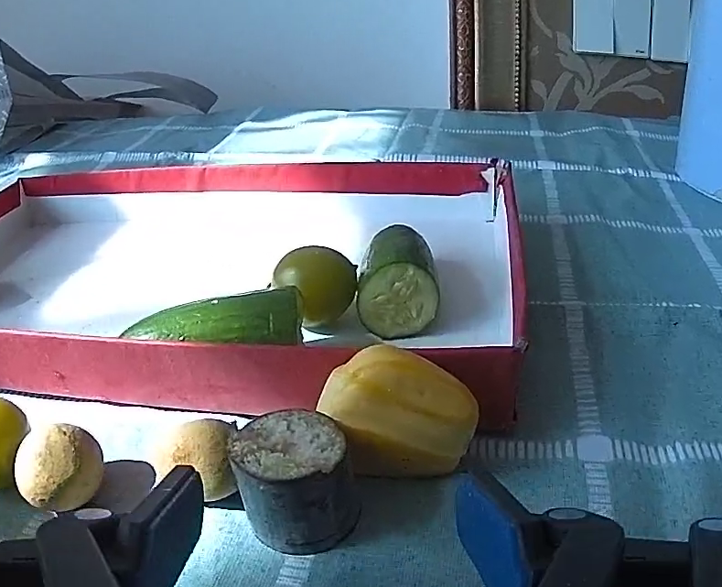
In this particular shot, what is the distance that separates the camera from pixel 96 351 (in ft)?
0.79

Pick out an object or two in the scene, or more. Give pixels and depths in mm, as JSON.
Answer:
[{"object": "dark stub", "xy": [300, 486], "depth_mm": 179}, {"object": "yellow pepper", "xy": [396, 408], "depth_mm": 201}]

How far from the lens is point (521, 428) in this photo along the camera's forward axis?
0.783 ft

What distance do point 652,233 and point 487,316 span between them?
0.16m

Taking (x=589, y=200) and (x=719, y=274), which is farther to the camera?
(x=589, y=200)

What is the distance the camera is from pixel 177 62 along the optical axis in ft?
2.71

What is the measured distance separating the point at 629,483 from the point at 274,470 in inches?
4.64

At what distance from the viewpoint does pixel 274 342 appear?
0.25 m

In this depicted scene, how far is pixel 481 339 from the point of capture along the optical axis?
0.931ft

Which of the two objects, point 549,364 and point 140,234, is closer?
point 549,364

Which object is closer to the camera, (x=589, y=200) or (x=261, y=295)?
(x=261, y=295)

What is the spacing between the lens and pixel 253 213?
1.317 feet

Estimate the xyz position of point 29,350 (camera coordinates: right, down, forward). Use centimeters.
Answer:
(-12.9, 2.2, 24.6)

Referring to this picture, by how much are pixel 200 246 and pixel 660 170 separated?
0.35m

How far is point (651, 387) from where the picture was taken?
0.26 metres

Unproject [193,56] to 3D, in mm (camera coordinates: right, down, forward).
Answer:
(-210, -303, 817)

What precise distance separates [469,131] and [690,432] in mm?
417

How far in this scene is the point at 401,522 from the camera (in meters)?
0.20
